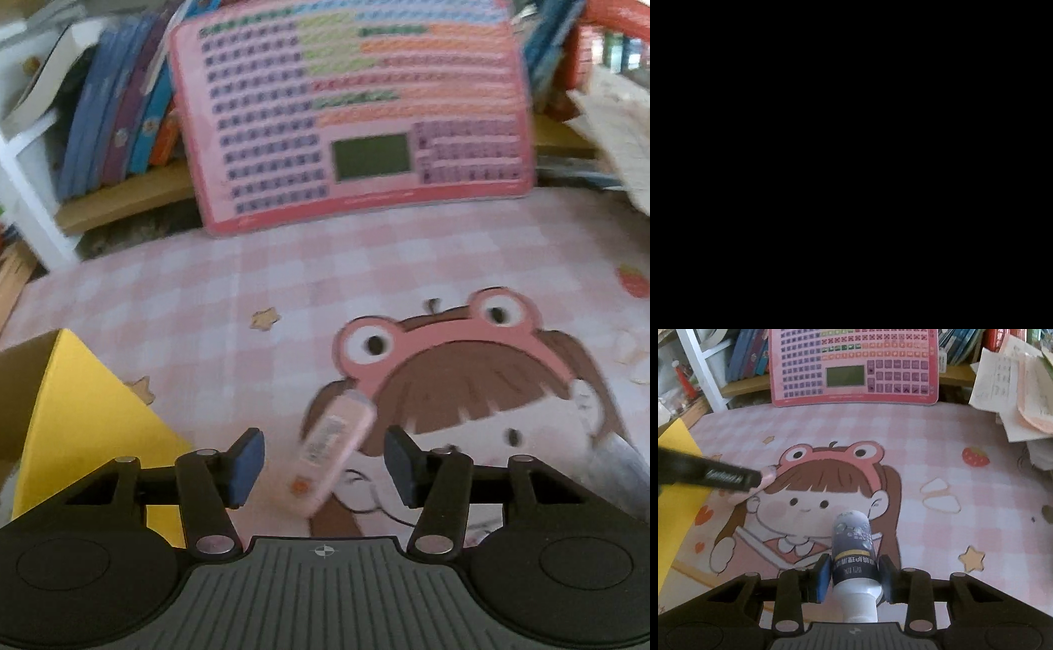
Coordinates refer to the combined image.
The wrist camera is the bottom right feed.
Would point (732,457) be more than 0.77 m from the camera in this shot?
no

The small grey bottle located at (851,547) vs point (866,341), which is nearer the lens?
small grey bottle located at (851,547)

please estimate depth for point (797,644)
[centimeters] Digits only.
4.7

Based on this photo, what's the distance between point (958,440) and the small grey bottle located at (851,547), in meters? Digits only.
0.229

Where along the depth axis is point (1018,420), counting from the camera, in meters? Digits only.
0.184

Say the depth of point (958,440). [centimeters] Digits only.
28.1

